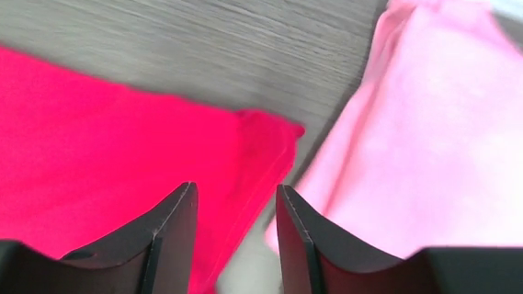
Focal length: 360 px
In the picture, do the jaws of the gripper sit to the left or to the right of the light pink cloth t-shirt at 422,163?
Left.
moving the red cloth at 59,153 right: does that increase its distance from the gripper? Yes or no?
No.
